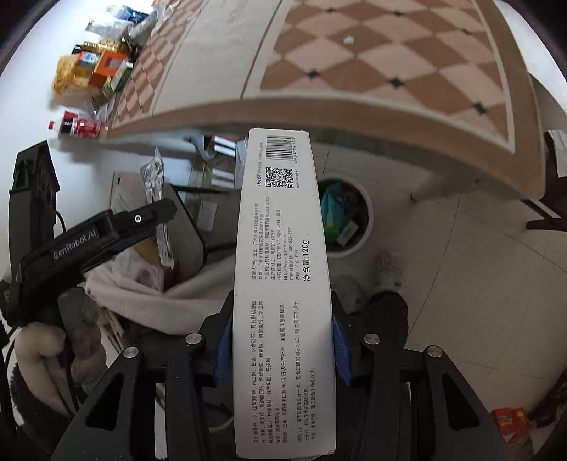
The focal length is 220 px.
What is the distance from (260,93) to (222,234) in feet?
3.549

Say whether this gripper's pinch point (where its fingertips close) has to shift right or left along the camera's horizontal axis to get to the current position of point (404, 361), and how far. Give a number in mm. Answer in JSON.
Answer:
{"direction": "right", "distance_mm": 49}

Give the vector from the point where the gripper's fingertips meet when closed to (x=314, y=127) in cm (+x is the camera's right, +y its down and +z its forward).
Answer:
(2.8, -13.3, 3.9)

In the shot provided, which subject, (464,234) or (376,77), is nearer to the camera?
(376,77)

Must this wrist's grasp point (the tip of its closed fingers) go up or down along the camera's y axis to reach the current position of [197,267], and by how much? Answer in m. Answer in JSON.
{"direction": "down", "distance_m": 0.061}

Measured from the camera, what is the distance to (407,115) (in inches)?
4.97

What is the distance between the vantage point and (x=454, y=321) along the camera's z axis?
26.93 inches

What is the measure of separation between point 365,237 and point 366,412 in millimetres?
596

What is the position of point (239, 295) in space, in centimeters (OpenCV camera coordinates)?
(-2.0, 2.7, 10.3)

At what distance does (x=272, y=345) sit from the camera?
0.095 metres

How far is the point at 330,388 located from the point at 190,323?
0.683 metres

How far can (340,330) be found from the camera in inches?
3.61

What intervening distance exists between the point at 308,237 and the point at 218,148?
1.080 metres

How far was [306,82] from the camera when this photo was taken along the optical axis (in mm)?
160

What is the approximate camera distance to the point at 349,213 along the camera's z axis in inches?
28.19

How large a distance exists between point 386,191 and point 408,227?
171 mm

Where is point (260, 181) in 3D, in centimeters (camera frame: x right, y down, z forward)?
(-1.3, -3.5, 12.8)

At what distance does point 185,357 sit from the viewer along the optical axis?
6.8cm

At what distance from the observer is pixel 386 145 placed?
0.150 meters

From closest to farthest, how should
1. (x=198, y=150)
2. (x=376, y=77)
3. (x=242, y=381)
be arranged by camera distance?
1. (x=242, y=381)
2. (x=376, y=77)
3. (x=198, y=150)

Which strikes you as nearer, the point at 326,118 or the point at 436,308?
the point at 326,118

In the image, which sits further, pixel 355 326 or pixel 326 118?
pixel 326 118

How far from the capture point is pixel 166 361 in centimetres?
7.1

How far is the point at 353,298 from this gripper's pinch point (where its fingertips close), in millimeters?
836

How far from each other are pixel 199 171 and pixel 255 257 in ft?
4.138

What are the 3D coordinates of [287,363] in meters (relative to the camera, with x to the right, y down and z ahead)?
(0.003, 0.058, 0.092)

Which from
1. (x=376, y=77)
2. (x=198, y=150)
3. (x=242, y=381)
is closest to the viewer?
(x=242, y=381)
